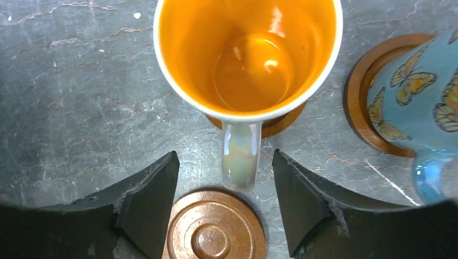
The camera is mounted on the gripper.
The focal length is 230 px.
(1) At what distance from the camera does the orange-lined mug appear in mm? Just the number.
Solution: 214
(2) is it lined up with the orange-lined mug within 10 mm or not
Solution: Nope
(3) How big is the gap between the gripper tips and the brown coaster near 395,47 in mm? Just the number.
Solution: 183
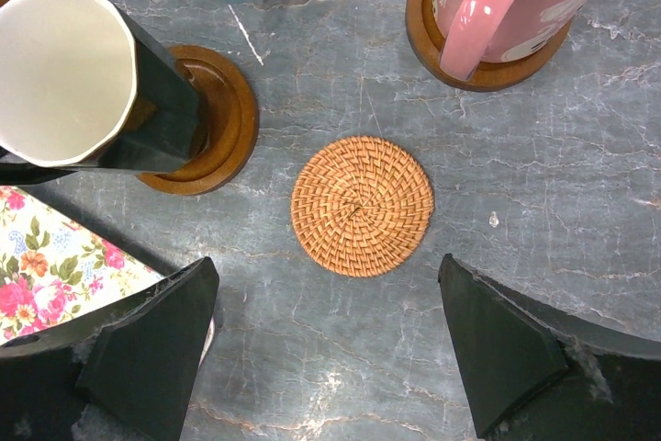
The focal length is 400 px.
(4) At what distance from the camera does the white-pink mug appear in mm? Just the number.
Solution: 200
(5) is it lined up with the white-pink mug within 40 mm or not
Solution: Nope
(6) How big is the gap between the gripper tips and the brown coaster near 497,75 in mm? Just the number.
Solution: 197
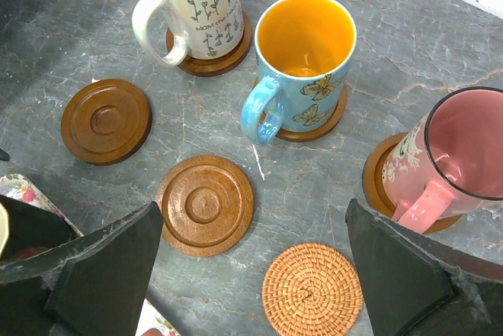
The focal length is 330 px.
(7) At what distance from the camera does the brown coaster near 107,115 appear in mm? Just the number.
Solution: 399
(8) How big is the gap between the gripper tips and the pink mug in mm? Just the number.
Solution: 243
